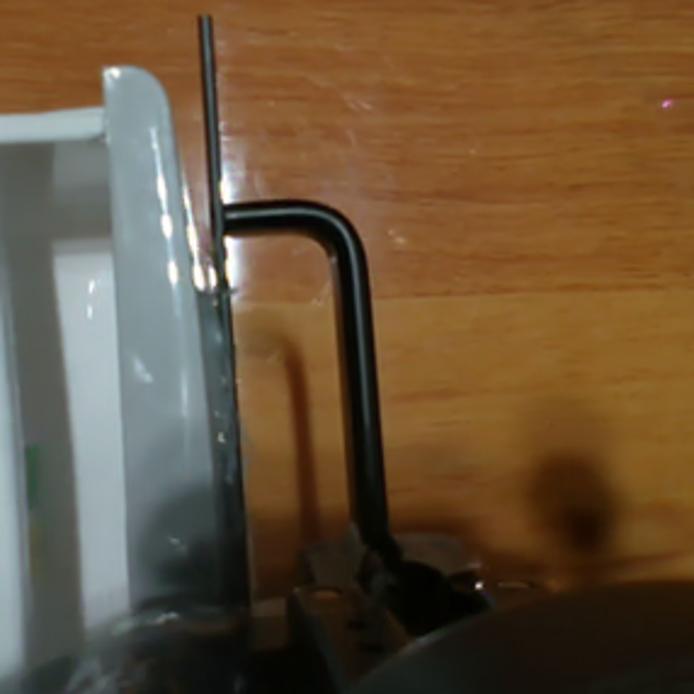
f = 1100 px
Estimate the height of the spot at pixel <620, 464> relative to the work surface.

0 millimetres

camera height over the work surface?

375 millimetres

